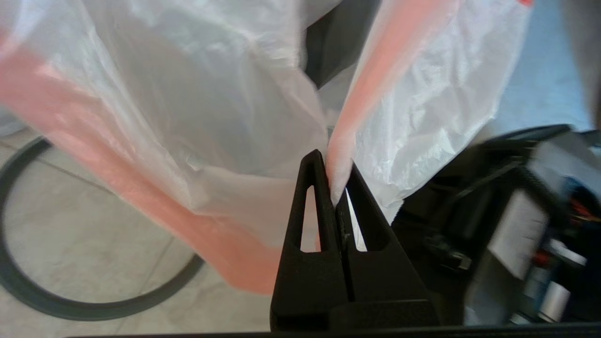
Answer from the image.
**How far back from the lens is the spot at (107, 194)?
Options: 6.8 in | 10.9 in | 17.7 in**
17.7 in

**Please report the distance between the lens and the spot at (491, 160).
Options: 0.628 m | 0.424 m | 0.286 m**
0.424 m

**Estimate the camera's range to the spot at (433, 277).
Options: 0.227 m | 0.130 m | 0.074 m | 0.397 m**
0.397 m

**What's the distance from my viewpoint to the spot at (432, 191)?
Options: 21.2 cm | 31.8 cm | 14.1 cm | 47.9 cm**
47.9 cm

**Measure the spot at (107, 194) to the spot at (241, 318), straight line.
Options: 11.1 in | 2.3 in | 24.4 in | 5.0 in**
11.1 in

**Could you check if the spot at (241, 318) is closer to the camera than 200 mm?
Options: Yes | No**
No

